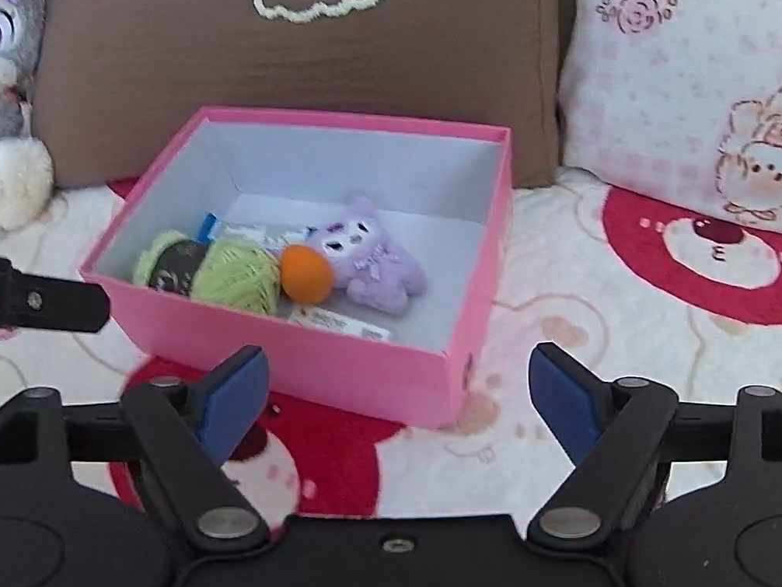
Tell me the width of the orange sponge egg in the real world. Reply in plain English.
Somewhere near 4.0cm.
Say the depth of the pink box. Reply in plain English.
Roughly 55.6cm.
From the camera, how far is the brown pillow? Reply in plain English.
52.9cm from the camera.
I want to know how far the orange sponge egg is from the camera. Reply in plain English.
42.8cm from the camera.
